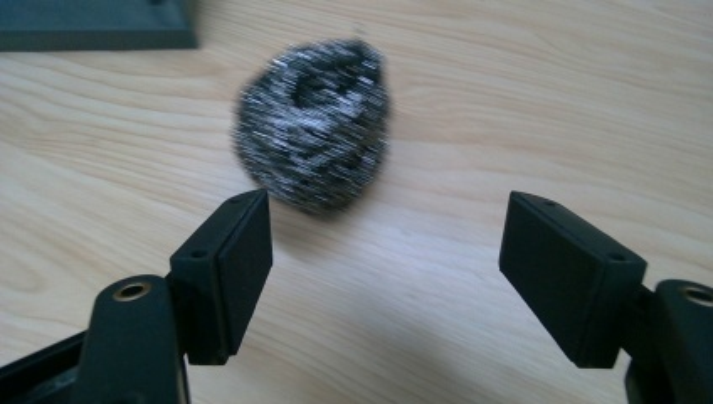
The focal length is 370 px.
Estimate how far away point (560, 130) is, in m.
0.185
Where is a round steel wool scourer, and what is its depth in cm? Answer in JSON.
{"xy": [313, 108], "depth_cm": 12.6}
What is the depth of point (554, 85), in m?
0.201
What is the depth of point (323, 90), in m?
0.131
